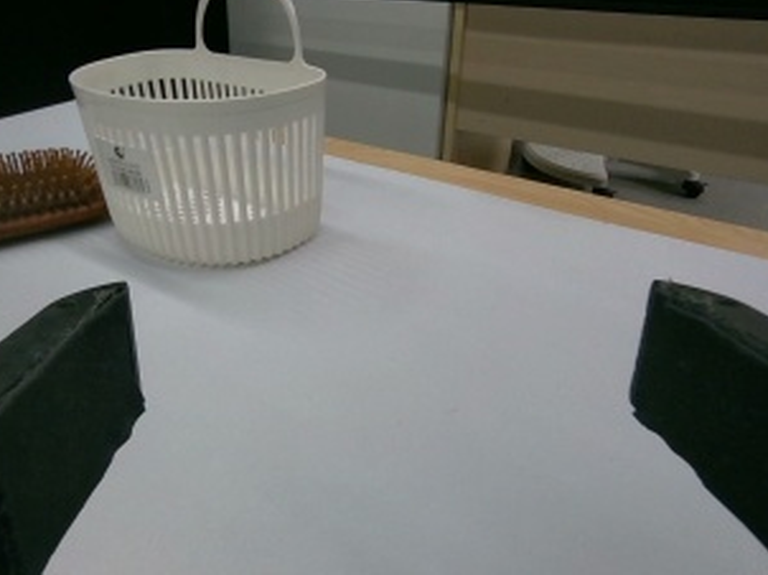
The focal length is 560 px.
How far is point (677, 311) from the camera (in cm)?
8.2
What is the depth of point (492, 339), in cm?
26.8
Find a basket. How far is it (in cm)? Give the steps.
Location: (207, 166)
Endpoints: (96, 163), (325, 86)
Size in the image = sqrt((325 - 96)**2 + (163 - 86)**2) = 242 px
Actual size ~ 13.8 cm
Distance from the camera = focal length * actual size / size in the image = 560 * 13.8 / 242 = 31.9 cm
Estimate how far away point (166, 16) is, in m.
1.49
